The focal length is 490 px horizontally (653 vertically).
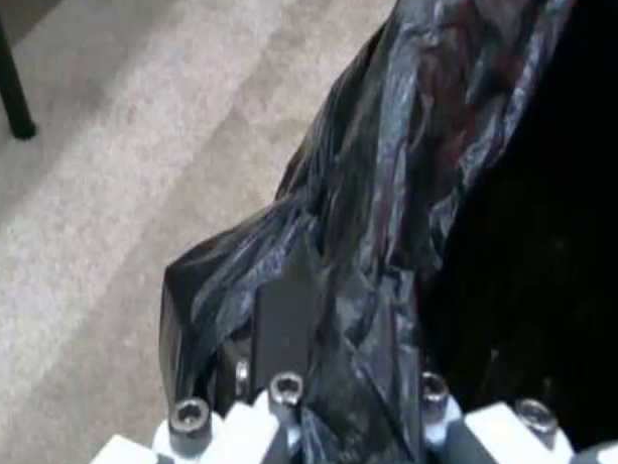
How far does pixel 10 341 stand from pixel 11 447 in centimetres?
8.3

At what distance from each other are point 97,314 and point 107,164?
15.9 cm

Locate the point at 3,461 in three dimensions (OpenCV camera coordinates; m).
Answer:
(-0.259, 0.146, 0.395)

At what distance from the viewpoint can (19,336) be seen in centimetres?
45.4

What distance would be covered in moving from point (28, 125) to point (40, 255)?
0.487 feet

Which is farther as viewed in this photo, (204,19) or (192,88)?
(204,19)

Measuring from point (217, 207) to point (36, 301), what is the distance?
0.203 metres

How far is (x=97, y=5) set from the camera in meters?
0.732

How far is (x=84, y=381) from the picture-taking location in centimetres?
44.0

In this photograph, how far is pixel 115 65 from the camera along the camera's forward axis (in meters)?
0.669

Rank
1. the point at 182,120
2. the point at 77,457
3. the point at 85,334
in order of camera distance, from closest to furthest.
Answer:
1. the point at 77,457
2. the point at 85,334
3. the point at 182,120

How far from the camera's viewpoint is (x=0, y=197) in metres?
0.534

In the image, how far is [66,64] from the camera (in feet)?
2.160

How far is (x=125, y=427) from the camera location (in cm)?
42.7

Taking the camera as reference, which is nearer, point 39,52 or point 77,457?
point 77,457

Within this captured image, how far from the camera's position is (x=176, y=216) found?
552 millimetres

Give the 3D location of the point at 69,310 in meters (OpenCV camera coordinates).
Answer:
(-0.238, 0.058, 0.475)
